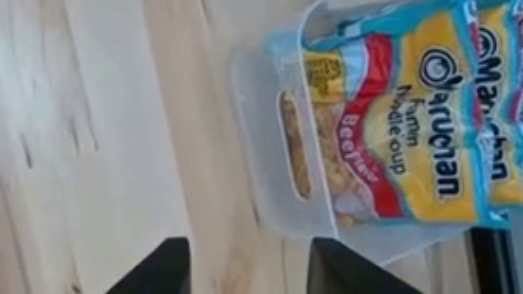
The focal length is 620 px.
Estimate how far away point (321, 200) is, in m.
0.315
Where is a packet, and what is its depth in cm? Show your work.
Pixel: (389, 71)
Edges: (388, 7), (402, 223)
Size in pixels = √((402 - 388)² + (223 - 7)²) = 216 px
Actual size ≈ 12.2 cm
Distance from the camera = focal length × actual size / size in pixels = 620 × 12.2 / 216 = 35.0 cm
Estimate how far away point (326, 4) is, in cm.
41.3
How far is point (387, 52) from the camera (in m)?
0.339
